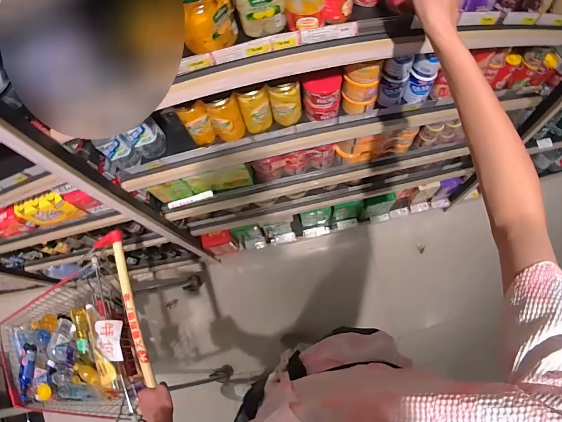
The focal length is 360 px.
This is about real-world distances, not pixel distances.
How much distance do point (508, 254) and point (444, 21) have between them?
0.302 m

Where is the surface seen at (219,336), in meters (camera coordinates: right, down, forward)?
(-0.298, 0.617, 1.674)

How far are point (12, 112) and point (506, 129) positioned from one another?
2.425ft

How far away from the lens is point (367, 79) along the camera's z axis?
27.15 inches

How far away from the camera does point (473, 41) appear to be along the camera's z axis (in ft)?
1.844

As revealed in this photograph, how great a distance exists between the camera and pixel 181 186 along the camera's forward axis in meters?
1.043

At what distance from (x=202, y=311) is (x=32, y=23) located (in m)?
1.505

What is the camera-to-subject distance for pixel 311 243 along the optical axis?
1.741m

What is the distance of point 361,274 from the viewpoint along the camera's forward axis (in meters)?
1.739

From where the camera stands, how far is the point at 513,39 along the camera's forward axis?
0.577 metres

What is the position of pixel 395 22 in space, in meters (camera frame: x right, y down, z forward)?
(0.197, -0.318, 0.526)

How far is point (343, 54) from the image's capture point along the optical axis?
0.536m

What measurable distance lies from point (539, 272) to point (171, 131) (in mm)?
850

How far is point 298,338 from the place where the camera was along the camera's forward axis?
5.547 ft

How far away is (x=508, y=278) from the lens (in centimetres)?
35.7

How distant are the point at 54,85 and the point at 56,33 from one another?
0.310 feet

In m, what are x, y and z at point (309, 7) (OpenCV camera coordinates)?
(0.045, -0.304, 0.476)
